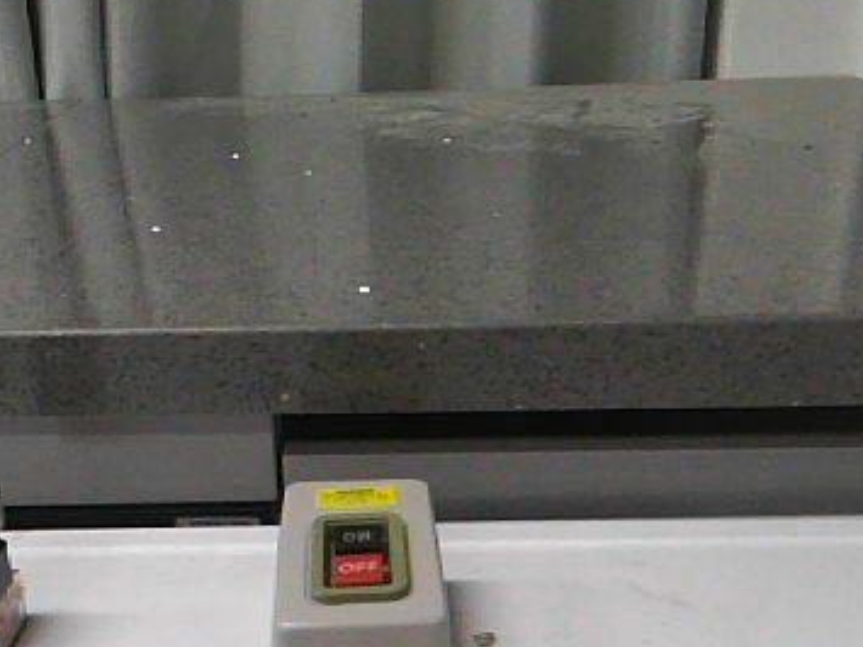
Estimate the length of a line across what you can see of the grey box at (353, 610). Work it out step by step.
Physical size ~ 5.7 cm
Opposite edges: (273, 610), (450, 610)
Size in the image = 450 - 273 = 177 px
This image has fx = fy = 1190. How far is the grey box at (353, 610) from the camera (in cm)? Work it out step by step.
Depth = focal length * physical size / size in the image = 1190 * 5.7 / 177 = 38.3 cm
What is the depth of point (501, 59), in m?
1.076
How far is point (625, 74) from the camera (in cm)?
107.5
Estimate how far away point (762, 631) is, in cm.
44.9
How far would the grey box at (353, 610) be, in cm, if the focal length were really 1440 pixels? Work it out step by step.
Depth = focal length * physical size / size in the image = 1440 * 5.7 / 177 = 46.4 cm
